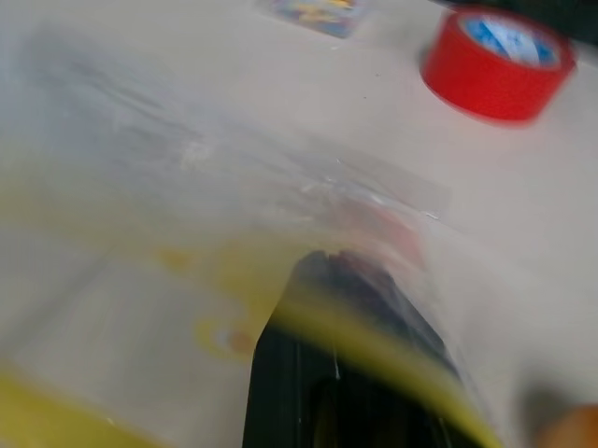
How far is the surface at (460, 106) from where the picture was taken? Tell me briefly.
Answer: 28.9 cm, roughly.
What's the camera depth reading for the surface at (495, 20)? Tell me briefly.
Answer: The surface at (495, 20) sits about 30.3 cm away.
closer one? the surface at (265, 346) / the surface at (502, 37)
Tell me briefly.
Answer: It looks like the surface at (265, 346) is nearer.
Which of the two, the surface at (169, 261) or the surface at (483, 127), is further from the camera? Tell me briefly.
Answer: The surface at (483, 127), by depth.
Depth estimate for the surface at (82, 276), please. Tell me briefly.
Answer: The depth is 14.6 cm.
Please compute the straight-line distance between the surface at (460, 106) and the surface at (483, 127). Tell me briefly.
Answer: Around 2.7 cm.
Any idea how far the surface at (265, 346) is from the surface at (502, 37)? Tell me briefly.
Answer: Just about 32.9 cm.
